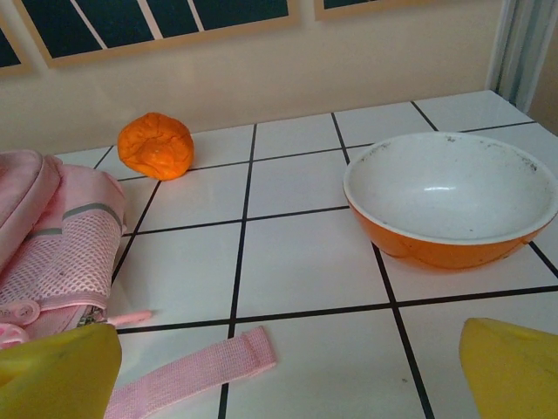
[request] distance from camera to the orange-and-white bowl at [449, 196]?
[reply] approximately 241 millimetres
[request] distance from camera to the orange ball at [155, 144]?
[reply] approximately 341 millimetres
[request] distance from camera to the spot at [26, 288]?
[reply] approximately 209 millimetres
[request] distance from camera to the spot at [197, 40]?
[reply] approximately 429 millimetres
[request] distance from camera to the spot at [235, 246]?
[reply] approximately 271 millimetres
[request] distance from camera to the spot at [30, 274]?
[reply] approximately 220 millimetres
